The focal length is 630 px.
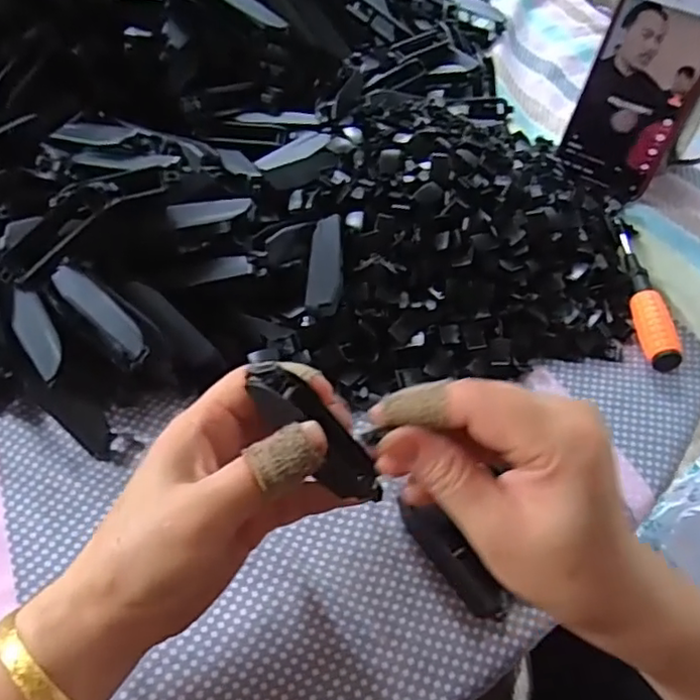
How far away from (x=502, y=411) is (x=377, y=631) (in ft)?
0.465

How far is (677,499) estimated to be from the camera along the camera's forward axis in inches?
39.88

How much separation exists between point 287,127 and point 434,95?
13.1cm

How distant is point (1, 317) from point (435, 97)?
0.356m

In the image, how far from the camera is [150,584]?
22.0 centimetres

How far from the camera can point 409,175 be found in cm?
41.2

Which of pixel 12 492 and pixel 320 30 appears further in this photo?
pixel 320 30

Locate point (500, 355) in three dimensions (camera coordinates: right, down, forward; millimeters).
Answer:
(93, 3, 387)

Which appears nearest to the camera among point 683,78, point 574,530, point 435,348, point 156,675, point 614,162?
point 574,530

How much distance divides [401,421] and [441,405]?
0.051ft

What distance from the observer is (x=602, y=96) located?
48.2cm

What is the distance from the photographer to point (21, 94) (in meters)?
0.420

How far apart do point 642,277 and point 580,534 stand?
27.8 centimetres

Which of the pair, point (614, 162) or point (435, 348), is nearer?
point (435, 348)

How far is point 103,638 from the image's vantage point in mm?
223

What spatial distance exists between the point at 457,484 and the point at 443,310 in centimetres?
18.0

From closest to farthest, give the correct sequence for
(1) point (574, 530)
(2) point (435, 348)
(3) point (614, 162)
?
1. (1) point (574, 530)
2. (2) point (435, 348)
3. (3) point (614, 162)

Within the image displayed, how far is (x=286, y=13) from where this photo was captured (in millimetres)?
486

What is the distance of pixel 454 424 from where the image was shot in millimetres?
222

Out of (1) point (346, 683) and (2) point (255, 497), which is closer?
(2) point (255, 497)

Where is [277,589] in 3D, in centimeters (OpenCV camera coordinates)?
(-3.5, 11.6, 30.4)

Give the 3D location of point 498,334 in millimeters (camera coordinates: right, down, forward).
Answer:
(93, -10, 394)

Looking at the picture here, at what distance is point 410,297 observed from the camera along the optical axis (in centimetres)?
38.8
